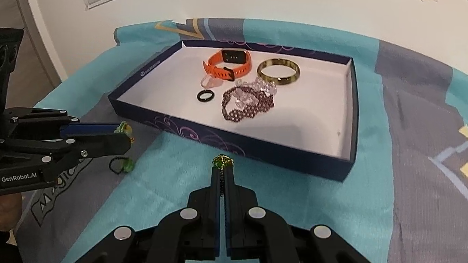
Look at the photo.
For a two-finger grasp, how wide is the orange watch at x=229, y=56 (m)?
~0.072 meters.

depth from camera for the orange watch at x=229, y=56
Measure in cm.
~32.2 centimeters.

